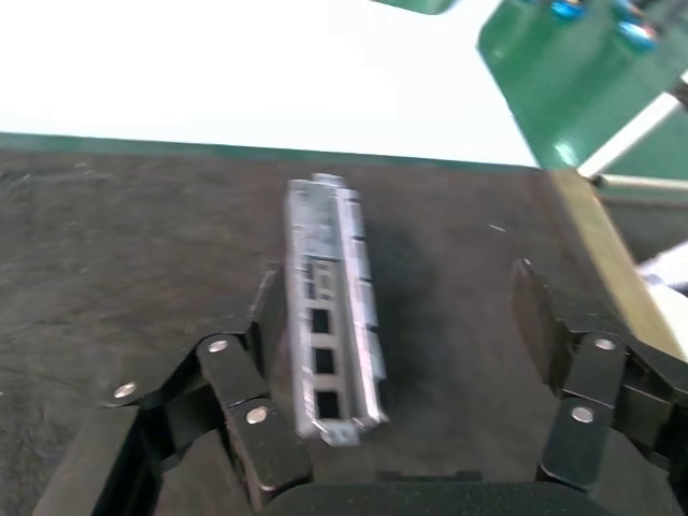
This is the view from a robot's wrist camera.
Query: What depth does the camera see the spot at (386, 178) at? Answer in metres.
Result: It's 0.312 m away.
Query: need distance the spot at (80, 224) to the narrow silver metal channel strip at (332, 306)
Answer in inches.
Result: My estimate is 4.8 in.
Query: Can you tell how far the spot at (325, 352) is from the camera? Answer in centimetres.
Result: The spot at (325, 352) sits about 21.4 cm away.
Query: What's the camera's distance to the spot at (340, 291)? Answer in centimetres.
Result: It's about 22.5 cm away.
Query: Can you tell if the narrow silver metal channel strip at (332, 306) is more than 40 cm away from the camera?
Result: no
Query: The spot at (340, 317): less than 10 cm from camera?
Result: no
